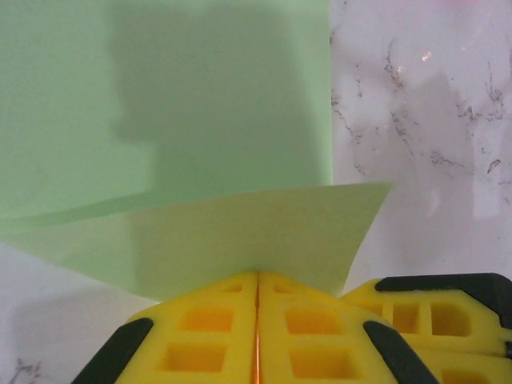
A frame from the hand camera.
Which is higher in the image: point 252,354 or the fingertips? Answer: In the image, the fingertips appear higher than point 252,354.
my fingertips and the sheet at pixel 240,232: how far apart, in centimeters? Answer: The fingertips are 2.1 centimeters from the sheet at pixel 240,232.
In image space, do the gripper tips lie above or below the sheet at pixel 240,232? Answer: In the picture, the gripper tips are below the sheet at pixel 240,232.
